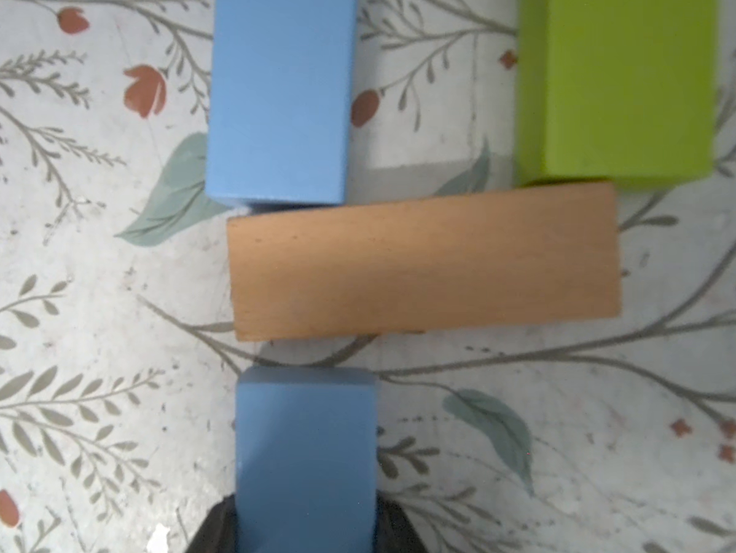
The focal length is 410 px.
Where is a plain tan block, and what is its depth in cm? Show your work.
Position in the image: (498, 257)
Opposite edges: (231, 278), (618, 248)
Span in pixels = √((618 - 231)² + (278 - 248)²) = 388 px
Actual span ≈ 7.4 cm
Distance from the camera = focal length × actual span / span in pixels = 410 × 7.4 / 388 = 7.8 cm
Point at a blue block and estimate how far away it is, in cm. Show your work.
Position in the image: (306, 418)
Opposite edges: (237, 516), (375, 517)
Span in pixels = √((375 - 237)² + (517 - 516)²) = 138 px
Actual span ≈ 2.8 cm
Distance from the camera = focal length × actual span / span in pixels = 410 × 2.8 / 138 = 8.3 cm
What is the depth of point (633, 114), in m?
0.08
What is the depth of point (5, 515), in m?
0.11
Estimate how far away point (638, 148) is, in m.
0.08
